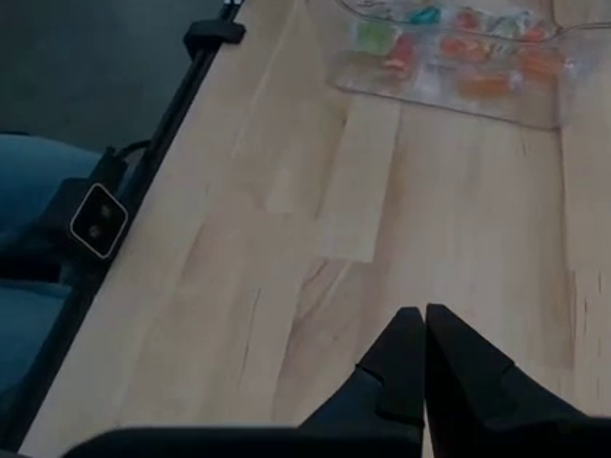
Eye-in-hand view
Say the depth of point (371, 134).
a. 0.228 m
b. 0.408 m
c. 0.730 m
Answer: b
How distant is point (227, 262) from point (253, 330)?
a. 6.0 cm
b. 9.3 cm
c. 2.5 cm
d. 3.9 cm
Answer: a
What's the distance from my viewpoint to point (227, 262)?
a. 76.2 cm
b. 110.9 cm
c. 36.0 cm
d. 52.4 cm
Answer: c
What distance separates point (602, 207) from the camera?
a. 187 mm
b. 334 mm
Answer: b
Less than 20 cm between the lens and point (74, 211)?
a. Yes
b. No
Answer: b
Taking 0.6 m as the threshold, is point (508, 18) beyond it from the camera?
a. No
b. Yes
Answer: a
